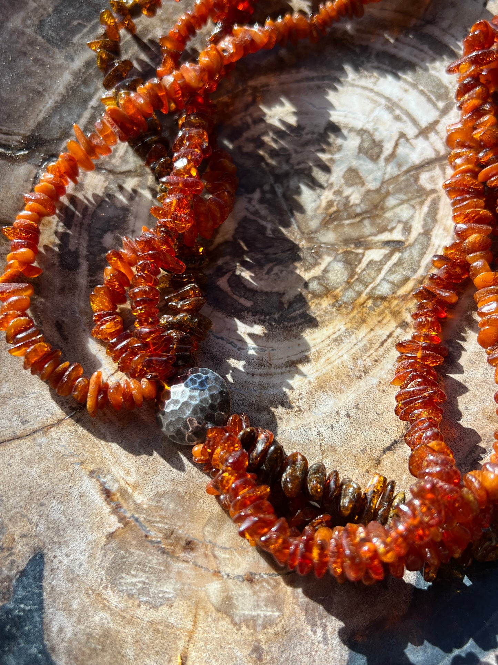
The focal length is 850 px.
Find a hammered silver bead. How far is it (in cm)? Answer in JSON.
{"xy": [193, 406], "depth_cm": 17.6}
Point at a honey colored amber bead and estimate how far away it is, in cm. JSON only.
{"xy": [93, 393], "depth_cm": 17.8}
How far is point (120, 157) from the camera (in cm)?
20.6
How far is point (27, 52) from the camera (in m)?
0.206
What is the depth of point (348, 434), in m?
0.180
